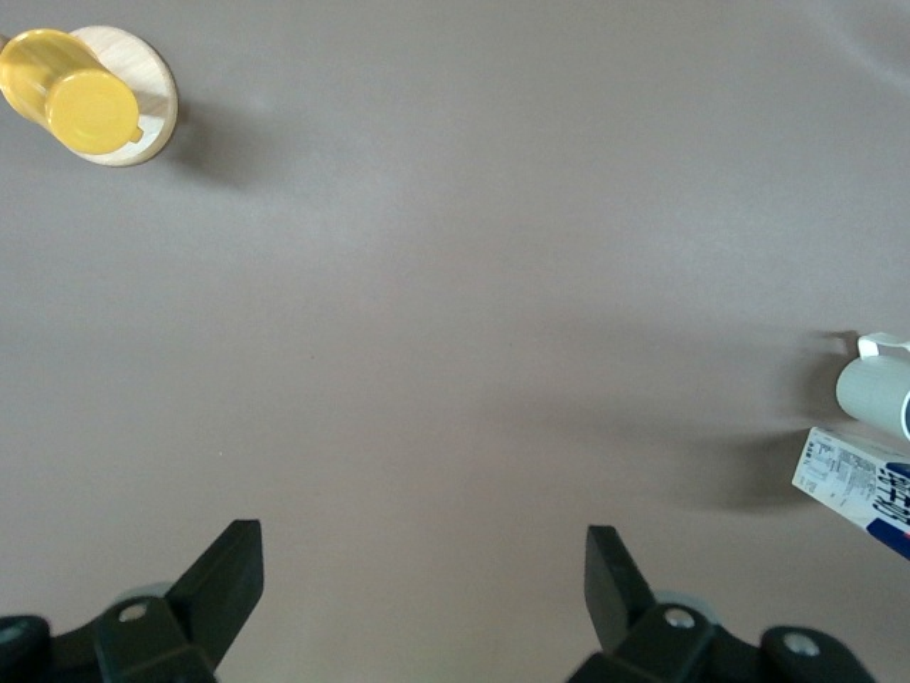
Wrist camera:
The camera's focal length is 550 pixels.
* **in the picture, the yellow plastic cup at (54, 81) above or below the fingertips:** Above
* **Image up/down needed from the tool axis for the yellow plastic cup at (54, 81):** Up
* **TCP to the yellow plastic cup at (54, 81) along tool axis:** 25.3 centimetres
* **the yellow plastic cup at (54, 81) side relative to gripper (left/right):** Left
